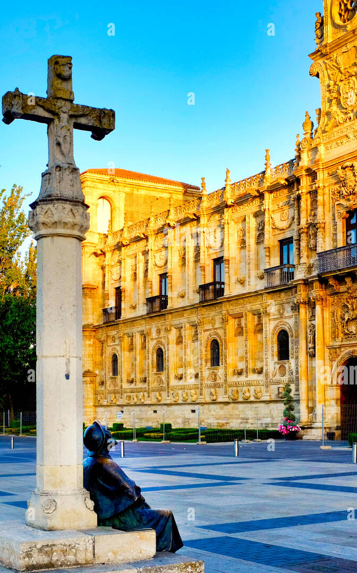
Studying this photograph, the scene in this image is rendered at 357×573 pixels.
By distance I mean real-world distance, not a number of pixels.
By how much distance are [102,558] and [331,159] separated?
1195 inches

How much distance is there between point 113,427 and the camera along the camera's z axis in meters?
47.2

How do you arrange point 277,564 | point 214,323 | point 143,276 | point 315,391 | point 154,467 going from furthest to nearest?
point 143,276 > point 214,323 > point 315,391 > point 154,467 > point 277,564

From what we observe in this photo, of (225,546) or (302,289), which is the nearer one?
(225,546)

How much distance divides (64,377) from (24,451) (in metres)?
25.3

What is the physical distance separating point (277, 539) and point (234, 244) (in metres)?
34.0

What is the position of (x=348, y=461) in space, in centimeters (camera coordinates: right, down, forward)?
(486, 499, 2254)

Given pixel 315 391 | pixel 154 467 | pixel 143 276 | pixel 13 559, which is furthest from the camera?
pixel 143 276

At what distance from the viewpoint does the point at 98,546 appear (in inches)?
263

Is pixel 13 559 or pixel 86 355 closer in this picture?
pixel 13 559

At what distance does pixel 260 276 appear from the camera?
133 feet

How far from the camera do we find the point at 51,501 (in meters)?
7.02

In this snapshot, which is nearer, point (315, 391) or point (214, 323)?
point (315, 391)

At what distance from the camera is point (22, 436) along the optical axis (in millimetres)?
48850

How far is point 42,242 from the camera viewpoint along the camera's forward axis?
24.9ft

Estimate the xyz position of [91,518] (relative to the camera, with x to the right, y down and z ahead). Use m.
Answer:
(-0.78, 2.09, 7.16)

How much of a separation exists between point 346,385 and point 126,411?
2189 cm

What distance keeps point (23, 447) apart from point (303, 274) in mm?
14889

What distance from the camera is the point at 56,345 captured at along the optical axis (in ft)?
23.9

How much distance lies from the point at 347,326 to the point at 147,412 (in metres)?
19.8

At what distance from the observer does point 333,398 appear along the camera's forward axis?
3490cm

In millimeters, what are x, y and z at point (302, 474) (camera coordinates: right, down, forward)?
(2875, 4355, 18345)

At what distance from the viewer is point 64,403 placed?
7246 millimetres
